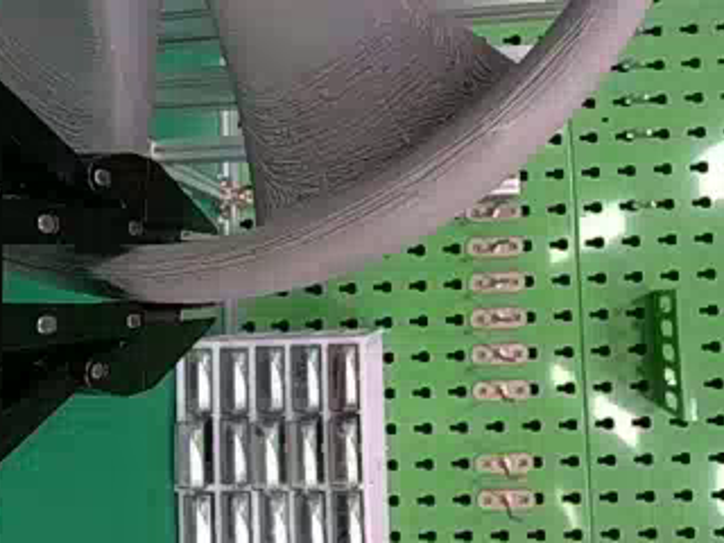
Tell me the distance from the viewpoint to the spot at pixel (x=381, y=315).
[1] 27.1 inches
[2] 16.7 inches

[1]

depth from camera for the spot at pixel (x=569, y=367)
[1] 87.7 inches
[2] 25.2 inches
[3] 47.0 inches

[2]

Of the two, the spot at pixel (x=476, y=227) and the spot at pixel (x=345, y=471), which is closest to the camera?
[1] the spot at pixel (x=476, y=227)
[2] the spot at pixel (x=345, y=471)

[2]

